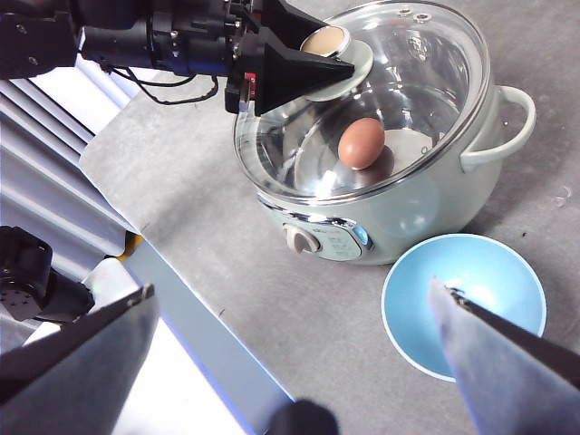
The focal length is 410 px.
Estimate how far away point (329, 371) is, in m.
0.390
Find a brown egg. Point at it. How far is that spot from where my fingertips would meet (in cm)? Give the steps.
Where the fingertips would meet: at (296, 295), depth ≈ 13.4 cm
Brown egg: at (362, 141), depth ≈ 40.4 cm
Forward = object depth - fingertip depth = 40.4 - 13.4 = 27.0 cm
Right of the fingertips ≈ 6.4 cm
Down from the fingertips ≈ -10.0 cm
Total distance = √(forward² + right² + down²) = √(27.0² + 6.4² + (-10.0)²) = 29.5 cm
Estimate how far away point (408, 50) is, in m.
0.410
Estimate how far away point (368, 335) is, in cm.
39.2
